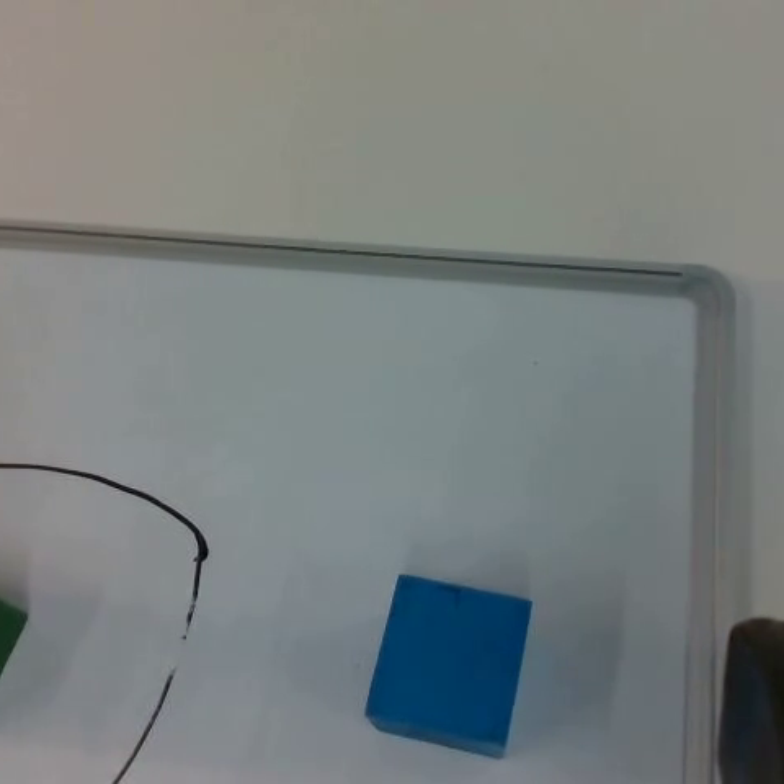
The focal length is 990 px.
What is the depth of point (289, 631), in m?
0.406
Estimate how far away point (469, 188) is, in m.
0.499
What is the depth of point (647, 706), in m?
0.381
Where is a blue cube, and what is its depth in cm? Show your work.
Position in the image: (448, 665)
Edge pixels: (432, 741), (466, 588)
Span in pixels = √((466 − 432)² + (741 − 588)²) = 157 px
Physical span ≈ 5.4 cm
Depth = focal length × physical span ÷ span in pixels = 990 × 5.4 ÷ 157 = 34.1 cm
